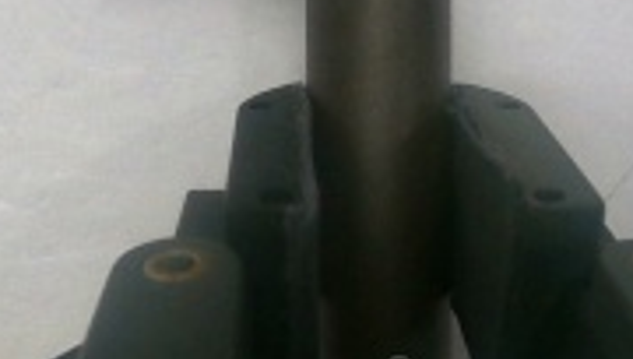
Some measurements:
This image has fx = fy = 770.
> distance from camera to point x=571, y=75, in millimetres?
Approximately 109 mm.
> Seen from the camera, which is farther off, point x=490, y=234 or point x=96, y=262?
Point x=96, y=262, I'd say.
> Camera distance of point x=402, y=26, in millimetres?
Maybe 91 mm.
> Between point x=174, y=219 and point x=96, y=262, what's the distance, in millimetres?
I'd say 13 mm.
